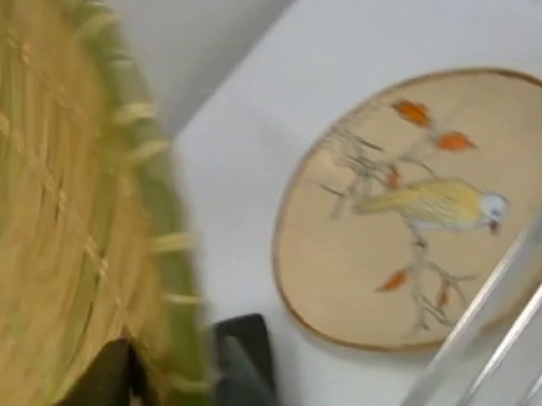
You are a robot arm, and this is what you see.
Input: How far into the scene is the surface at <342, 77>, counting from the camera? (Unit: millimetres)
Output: 568 mm.
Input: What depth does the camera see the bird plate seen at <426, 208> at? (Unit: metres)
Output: 0.440 m.
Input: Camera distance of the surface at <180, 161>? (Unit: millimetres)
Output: 643 mm.
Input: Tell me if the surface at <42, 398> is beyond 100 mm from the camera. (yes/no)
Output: Yes.
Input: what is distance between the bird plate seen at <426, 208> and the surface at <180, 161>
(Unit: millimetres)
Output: 274 mm.
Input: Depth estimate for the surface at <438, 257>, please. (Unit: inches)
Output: 16.4 in.
